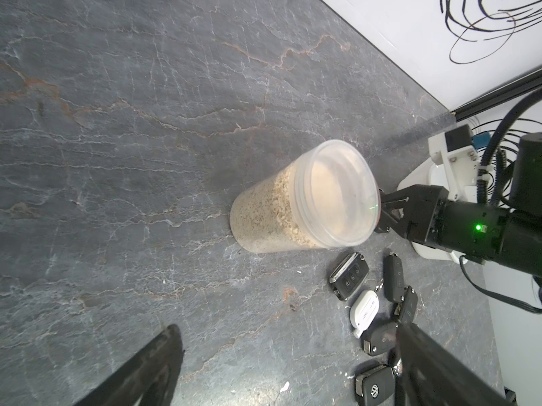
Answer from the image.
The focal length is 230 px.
In the OpenGL convention, where the camera looks down the negative z axis, which object has the more negative z value, the black car key at [347, 278] or the frosted cup? -> the black car key
Suppose a depth-based mist overlay is applied to the picture. Which of the black car key at [347, 278] or the frosted cup would be hidden less by the mist? -> the frosted cup
Hand placement for shoving the black car key at [347, 278] toward the gripper: left or right side of it, from the camera's view? -> right
To separate the black car key at [347, 278] from the gripper, is it good advice to move the black car key at [347, 278] toward the camera image's left? -> no
If the photo is rotated 90 degrees clockwise, which ends up farther right: the frosted cup or the black car key at [347, 278]? -> the frosted cup
